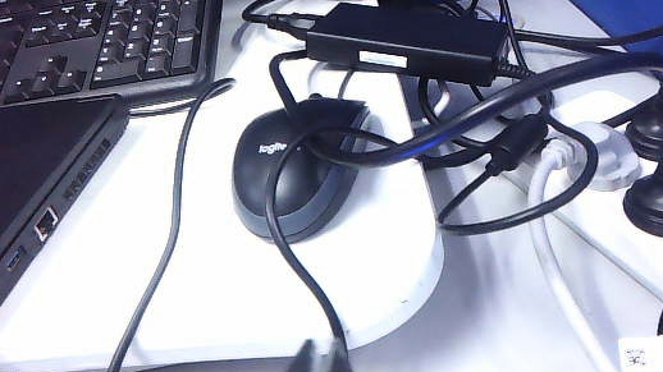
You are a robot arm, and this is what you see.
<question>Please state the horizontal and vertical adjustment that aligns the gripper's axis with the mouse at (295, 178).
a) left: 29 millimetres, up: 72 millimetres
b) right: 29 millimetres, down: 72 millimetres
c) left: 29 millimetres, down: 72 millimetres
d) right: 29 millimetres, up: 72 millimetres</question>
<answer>c</answer>
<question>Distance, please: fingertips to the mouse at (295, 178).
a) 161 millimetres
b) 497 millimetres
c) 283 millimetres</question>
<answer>a</answer>
